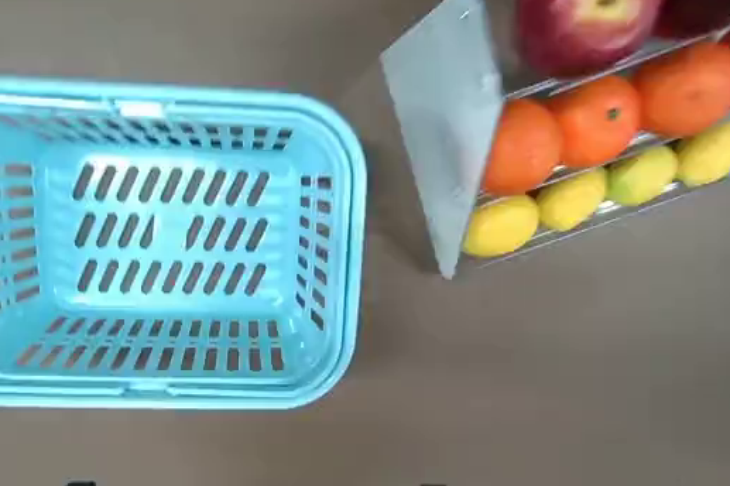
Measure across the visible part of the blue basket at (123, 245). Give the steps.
Actual size ≈ 23.2 cm
Edge pixels: (122, 406), (133, 85)
Size in the image = sqrt((133 - 122)^2 + (406 - 85)^2) = 321 px
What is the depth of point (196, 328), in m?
0.544
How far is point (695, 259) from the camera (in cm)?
62.3
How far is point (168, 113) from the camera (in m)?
0.382
